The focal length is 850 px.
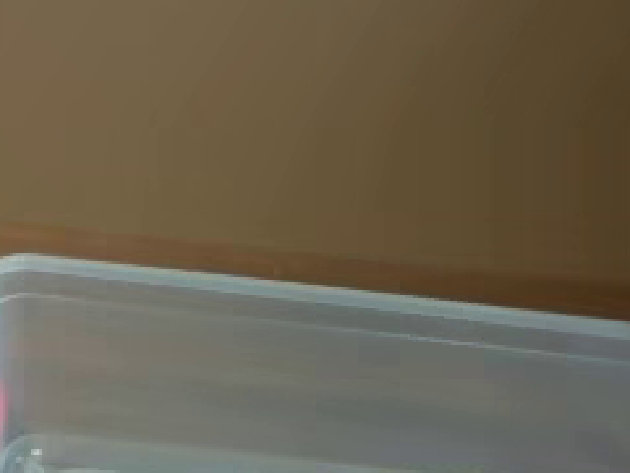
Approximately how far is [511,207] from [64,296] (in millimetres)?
400

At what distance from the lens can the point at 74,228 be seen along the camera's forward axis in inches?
23.71

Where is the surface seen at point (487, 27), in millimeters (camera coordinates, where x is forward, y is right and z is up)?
(589, 108, 136)

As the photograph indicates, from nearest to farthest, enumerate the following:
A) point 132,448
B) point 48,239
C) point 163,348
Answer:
point 163,348 → point 132,448 → point 48,239

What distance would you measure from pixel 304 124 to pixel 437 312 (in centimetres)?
27.0

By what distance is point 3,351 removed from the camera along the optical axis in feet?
1.065

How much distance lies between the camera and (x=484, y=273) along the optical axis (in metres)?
0.663

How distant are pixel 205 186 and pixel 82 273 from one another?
0.283 m

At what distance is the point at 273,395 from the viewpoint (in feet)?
1.186

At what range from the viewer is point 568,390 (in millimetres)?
373

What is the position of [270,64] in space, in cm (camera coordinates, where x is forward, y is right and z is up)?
(57.7, -3.2, 11.5)

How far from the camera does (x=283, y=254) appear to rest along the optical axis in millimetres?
629

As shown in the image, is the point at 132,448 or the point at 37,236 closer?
the point at 132,448

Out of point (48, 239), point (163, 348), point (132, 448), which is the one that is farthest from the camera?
point (48, 239)

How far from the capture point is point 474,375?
0.366 m

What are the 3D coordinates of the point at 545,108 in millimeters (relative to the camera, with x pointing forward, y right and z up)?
(619, 151, 86)

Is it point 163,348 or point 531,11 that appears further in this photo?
point 531,11

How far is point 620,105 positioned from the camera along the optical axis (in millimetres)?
626

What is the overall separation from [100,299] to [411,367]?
13.0 cm

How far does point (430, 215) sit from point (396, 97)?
0.092 meters

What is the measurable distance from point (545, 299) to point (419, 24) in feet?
0.695

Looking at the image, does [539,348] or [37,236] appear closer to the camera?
[539,348]

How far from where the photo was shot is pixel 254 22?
0.564 metres
